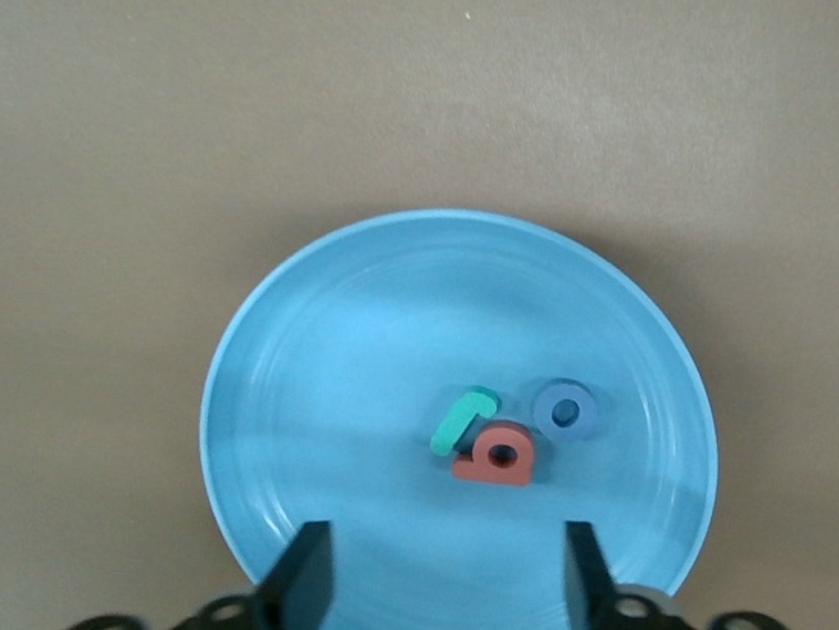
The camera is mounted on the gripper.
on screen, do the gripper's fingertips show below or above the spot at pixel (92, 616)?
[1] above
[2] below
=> [1] above
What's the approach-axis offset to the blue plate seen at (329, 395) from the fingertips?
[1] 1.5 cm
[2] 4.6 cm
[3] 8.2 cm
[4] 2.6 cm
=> [3] 8.2 cm
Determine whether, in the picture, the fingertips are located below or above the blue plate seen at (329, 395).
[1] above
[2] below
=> [2] below
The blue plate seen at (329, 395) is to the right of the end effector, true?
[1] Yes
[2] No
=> [2] No
